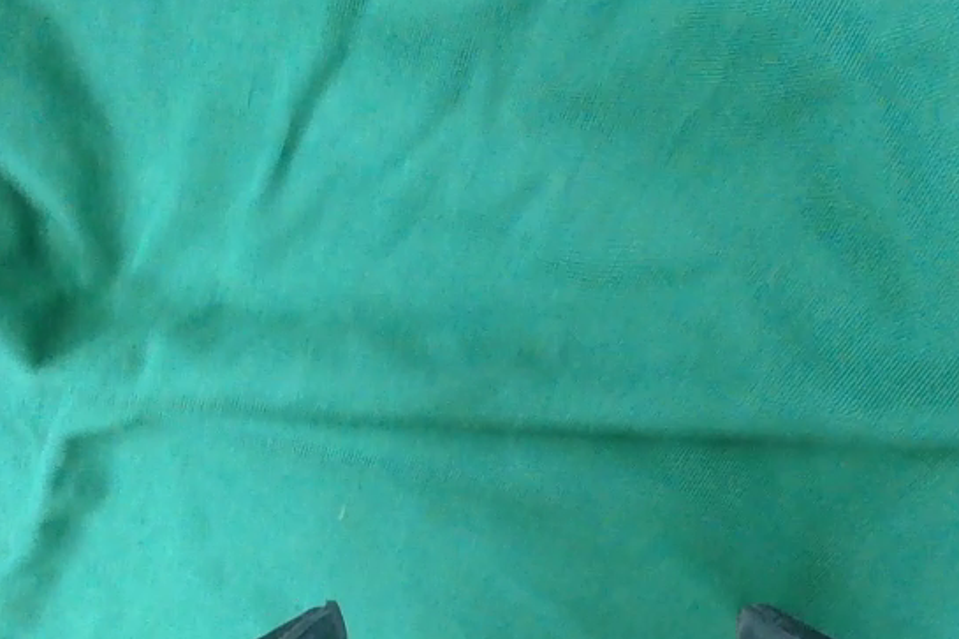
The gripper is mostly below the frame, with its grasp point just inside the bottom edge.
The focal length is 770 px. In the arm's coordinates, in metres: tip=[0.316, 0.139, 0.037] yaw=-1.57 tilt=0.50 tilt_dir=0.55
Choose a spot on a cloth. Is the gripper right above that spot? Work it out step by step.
Cloth: at (556, 323)
Where the gripper would land: (574, 551)
Offset right in the picture ≈ -0.003 m
Offset up in the picture ≈ 0.052 m
Picture right, in the arm's axes = (cos(yaw), sin(yaw)) = (cos(-1.57), sin(-1.57)) = (0.001, -1.000)
Picture up, in the arm's axes = (-sin(yaw), cos(yaw)) = (1.000, 0.001)
Move = offset right · picture right + offset up · picture up = -0.003 · (0.001, -1.000) + 0.052 · (1.000, 0.001) = (0.052, 0.003) m
New position = tip + move = (0.316, 0.139) + (0.052, 0.003) = (0.368, 0.142) m
Length of the move = √(0.052² + 0.003²) = 0.052 m
Lined up (within 0.02 m)? 0.052 ≥ 0.02, so no
